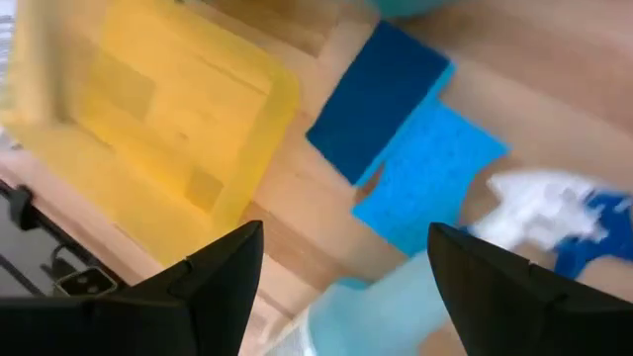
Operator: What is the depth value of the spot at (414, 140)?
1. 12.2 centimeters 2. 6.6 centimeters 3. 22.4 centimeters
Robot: 3.
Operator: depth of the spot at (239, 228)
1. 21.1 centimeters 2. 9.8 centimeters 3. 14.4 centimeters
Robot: 2.
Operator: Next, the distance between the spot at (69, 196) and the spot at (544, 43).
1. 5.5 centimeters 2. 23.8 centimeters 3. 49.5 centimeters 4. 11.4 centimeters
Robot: 3.
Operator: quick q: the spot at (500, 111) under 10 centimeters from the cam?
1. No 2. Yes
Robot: 1.
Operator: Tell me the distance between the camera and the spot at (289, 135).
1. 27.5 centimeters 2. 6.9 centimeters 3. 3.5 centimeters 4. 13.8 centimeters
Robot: 1.
